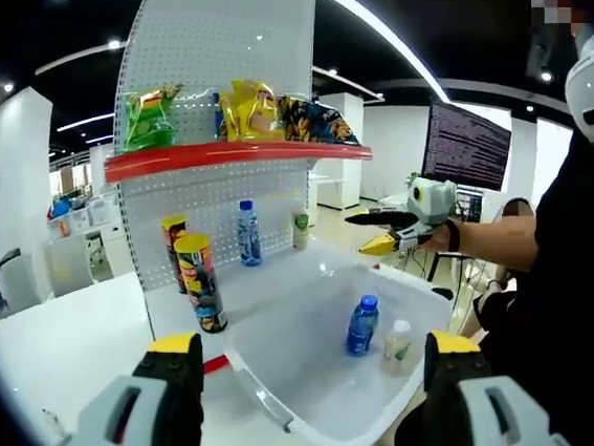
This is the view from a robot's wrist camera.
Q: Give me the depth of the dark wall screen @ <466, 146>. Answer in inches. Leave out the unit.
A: 28.7
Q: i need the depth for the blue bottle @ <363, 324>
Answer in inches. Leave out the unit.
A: 18.2
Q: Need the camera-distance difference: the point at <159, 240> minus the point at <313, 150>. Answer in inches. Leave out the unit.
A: 3.3
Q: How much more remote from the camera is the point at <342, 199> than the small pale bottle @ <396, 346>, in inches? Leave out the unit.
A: 168.9
